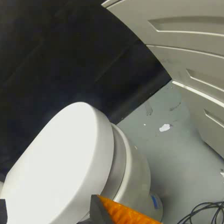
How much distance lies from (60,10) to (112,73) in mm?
517

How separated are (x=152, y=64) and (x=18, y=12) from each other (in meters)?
0.859

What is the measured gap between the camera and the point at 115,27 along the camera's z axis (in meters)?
0.950

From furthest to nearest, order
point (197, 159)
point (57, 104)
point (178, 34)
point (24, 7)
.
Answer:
point (57, 104) → point (24, 7) → point (197, 159) → point (178, 34)

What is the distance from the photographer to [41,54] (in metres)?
0.884

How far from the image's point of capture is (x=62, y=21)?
33.27 inches

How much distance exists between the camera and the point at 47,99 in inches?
39.88

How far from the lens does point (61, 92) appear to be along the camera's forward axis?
3.345ft

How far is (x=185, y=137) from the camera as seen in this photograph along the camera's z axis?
27.72 inches

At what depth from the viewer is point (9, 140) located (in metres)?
1.063

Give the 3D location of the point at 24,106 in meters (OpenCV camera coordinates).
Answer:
(-0.519, -0.046, 0.985)

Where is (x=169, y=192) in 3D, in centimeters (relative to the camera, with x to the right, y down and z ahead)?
(23.9, 31.5, 57.4)

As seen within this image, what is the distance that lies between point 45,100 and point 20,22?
55.5cm

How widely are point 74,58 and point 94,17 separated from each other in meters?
0.311

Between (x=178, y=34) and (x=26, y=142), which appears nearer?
(x=178, y=34)

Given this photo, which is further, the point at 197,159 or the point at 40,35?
the point at 40,35

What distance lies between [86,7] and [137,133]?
0.833m

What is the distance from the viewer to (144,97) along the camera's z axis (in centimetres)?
112.5

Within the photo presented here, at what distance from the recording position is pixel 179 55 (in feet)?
0.950

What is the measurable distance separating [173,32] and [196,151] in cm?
53.9

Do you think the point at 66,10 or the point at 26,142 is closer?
the point at 66,10

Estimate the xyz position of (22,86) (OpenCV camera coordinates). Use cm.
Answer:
(-49.9, -17.7, 92.5)

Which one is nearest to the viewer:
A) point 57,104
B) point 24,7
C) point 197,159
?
point 197,159
